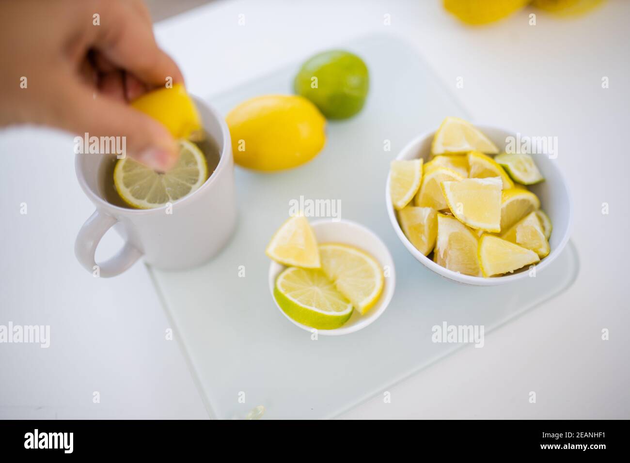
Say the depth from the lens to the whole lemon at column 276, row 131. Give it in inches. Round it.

18 inches.

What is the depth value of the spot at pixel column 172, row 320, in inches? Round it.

18 inches.

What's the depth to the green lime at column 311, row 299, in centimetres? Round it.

42 centimetres.

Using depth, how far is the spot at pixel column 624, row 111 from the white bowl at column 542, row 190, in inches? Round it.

6 inches.

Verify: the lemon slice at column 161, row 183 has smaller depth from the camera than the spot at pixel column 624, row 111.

Yes.

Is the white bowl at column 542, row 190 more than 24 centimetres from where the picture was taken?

Yes.

